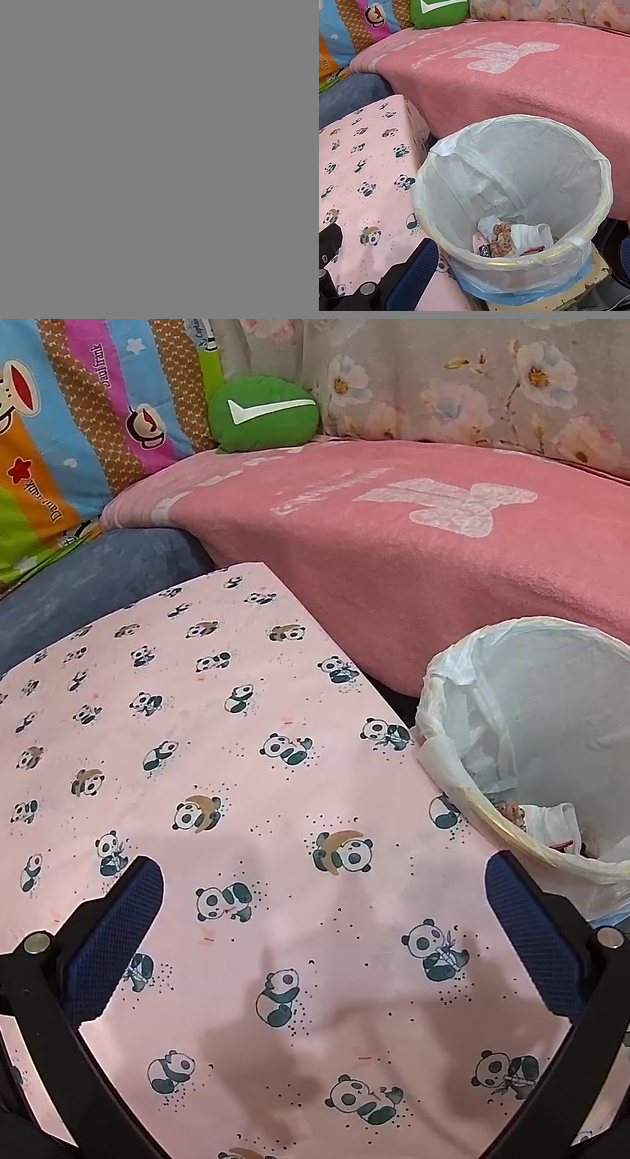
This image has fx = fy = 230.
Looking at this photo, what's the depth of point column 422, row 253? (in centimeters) 9.9
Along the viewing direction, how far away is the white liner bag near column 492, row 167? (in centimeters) 39.5
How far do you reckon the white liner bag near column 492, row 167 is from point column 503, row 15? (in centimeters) 102.6
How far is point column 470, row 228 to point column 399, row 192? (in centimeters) 18.1
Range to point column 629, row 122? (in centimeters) 27.4
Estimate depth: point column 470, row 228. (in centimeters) 42.2
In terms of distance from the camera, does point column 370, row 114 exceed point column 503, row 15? No
